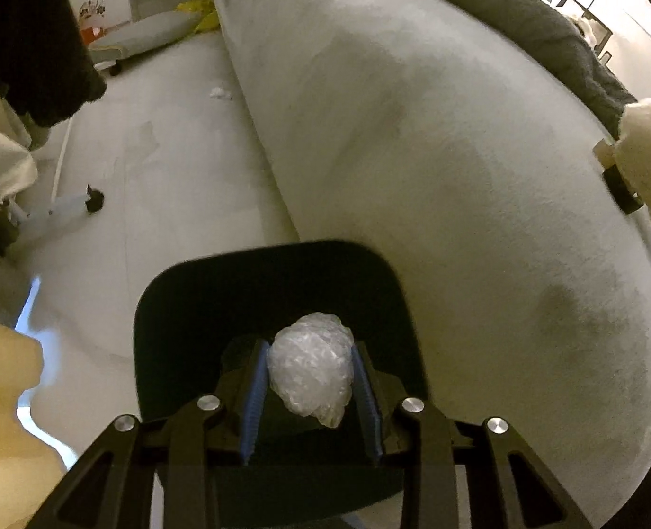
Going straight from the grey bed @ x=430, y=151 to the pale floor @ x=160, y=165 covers 601 millimeters.
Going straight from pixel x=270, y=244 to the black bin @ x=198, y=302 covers 336 millimeters.
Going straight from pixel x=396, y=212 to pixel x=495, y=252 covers 86 millimeters.
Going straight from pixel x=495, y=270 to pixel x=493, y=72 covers 159 millimeters.
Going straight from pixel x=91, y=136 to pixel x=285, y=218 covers 622 millimeters.
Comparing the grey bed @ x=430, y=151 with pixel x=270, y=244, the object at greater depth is pixel x=270, y=244.
